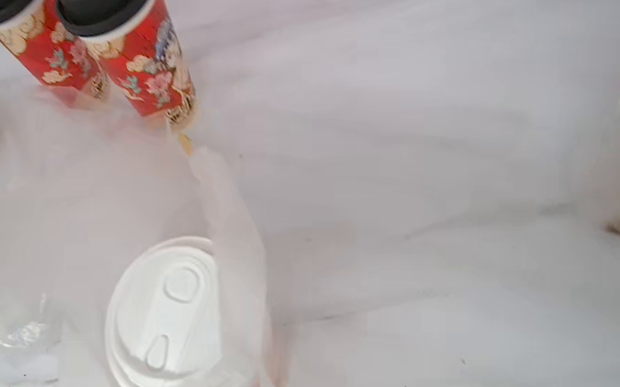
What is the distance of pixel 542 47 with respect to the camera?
49.2 centimetres

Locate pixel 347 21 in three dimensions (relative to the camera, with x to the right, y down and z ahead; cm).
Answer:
(3.1, -16.6, 53.6)

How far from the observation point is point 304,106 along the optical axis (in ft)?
1.62

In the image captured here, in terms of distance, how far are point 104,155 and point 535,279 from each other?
41.6 centimetres

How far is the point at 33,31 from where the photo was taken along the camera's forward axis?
15.85 inches

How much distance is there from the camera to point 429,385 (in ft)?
1.22

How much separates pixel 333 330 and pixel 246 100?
24.3 centimetres

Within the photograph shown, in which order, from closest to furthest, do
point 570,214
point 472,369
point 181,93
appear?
point 472,369
point 570,214
point 181,93

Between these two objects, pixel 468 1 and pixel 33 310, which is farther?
pixel 468 1

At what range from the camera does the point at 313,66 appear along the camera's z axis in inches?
20.31

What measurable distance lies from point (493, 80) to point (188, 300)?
1.184 ft

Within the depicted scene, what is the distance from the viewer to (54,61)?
1.436ft

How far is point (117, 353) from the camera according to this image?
0.719ft

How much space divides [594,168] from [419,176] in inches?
4.78

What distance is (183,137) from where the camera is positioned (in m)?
0.49

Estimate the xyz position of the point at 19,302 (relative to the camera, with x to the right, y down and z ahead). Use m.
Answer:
(-0.304, 0.105, 0.428)

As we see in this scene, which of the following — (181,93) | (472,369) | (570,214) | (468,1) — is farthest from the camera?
(468,1)

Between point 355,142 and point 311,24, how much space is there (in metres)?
0.15

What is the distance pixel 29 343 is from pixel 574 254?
473 mm

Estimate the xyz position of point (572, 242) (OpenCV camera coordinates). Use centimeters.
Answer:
(18.6, 3.7, 41.1)

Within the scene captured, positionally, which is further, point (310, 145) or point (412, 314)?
point (310, 145)

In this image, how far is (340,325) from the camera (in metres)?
0.40

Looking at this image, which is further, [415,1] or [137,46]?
[415,1]
